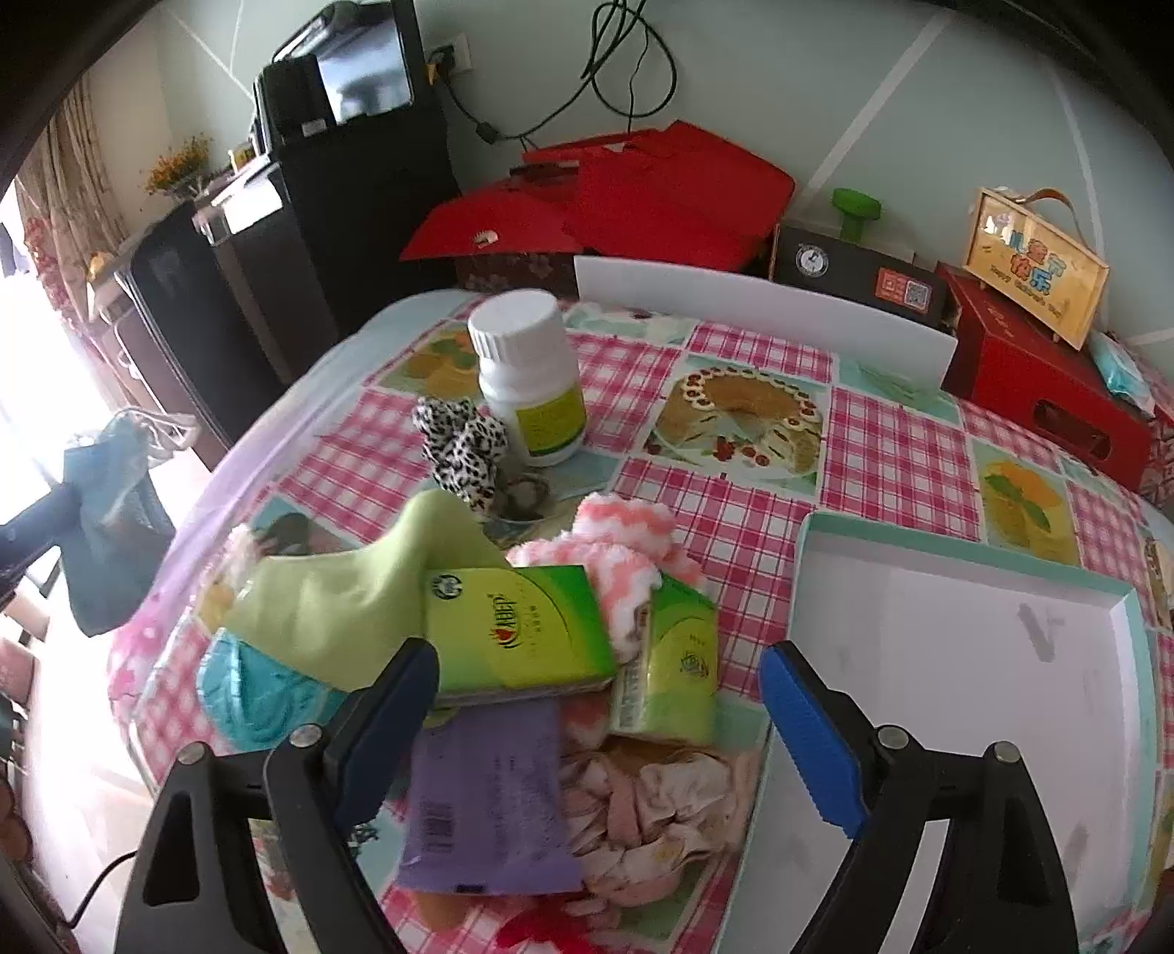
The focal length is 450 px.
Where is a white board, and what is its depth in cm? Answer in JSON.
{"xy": [763, 309], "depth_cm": 37.4}
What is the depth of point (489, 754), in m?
0.14
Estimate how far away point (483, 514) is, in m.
0.27
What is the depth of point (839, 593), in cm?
20.2
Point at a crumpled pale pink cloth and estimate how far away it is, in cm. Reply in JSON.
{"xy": [652, 807], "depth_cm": 14.2}
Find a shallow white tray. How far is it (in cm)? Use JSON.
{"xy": [954, 646], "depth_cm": 17.3}
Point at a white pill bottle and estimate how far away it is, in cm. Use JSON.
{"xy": [529, 374], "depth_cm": 22.6}
